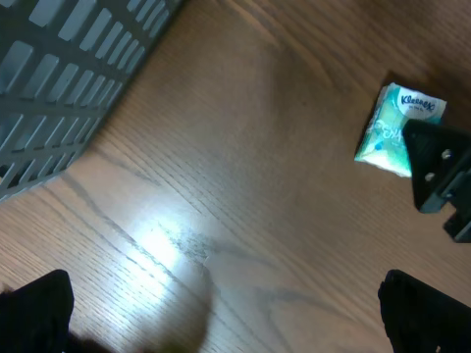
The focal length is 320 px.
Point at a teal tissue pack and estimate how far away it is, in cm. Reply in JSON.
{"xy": [402, 104], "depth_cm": 28.1}
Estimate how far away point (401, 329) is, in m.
0.084
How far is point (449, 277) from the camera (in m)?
0.323
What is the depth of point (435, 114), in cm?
27.8
